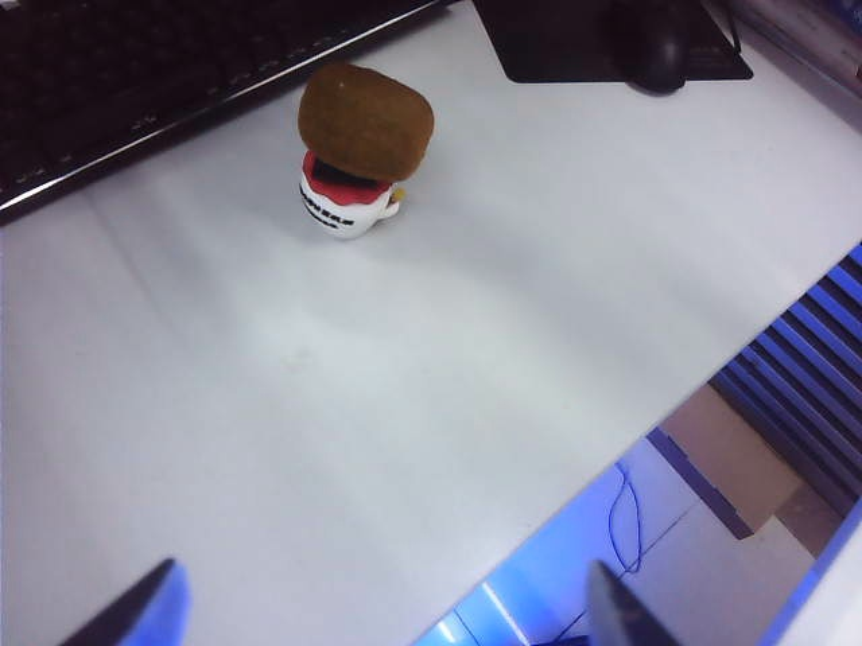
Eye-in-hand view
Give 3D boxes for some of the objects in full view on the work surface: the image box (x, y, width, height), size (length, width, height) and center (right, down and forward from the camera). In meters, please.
1. small plush toy: [298, 63, 136, 175]; [0.066, 0.034, 0.107]; [-0.039, -0.084, 0.345] m

